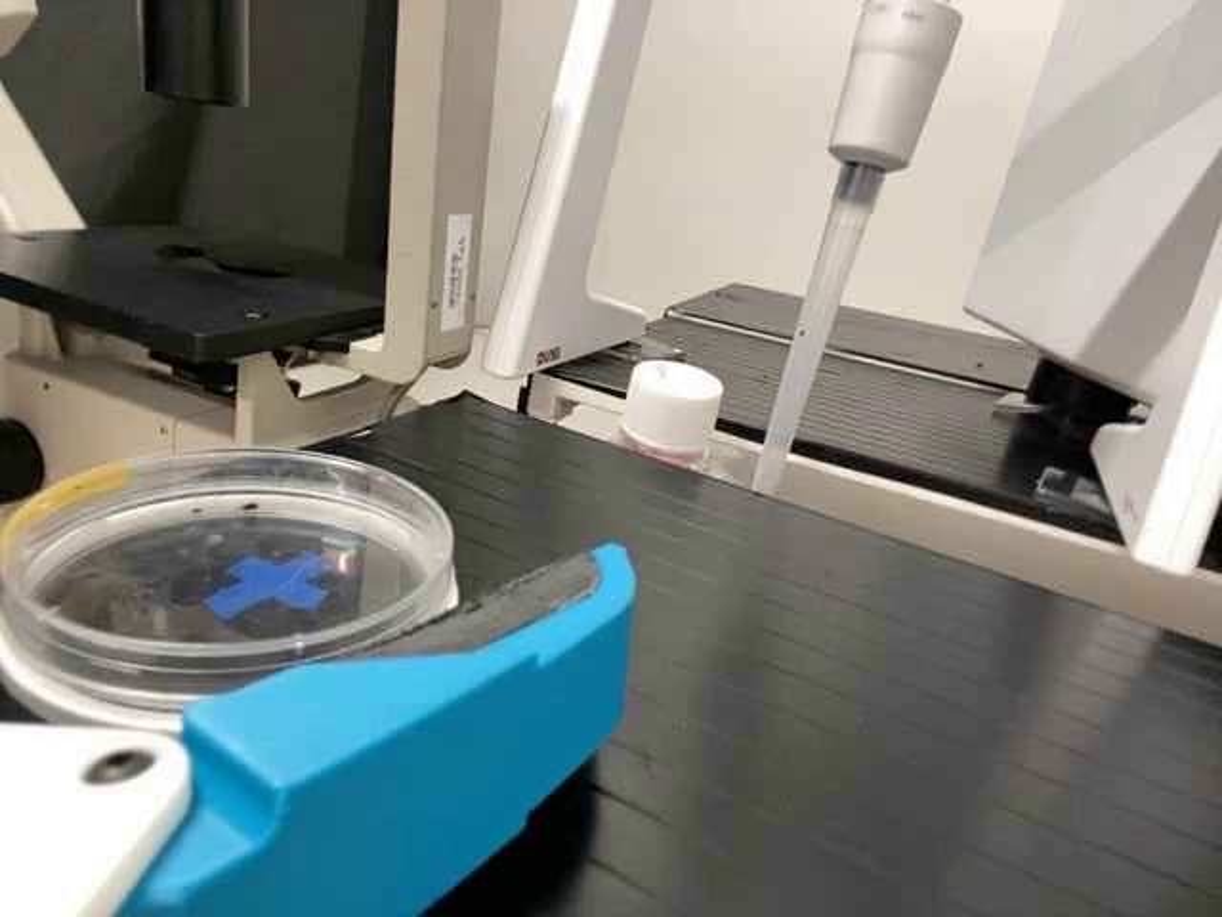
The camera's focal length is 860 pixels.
**Question:** Grasp planning: width of the white-capped bottle @ (x=673, y=405) in meters? Tell me briefly.
**Answer:** 0.039 metres wide.

**Question:** Depth estimate for the white-capped bottle @ (x=673, y=405), please. (Unit: meters) Tell me briefly.
**Answer:** Approximately 0.345 metres.

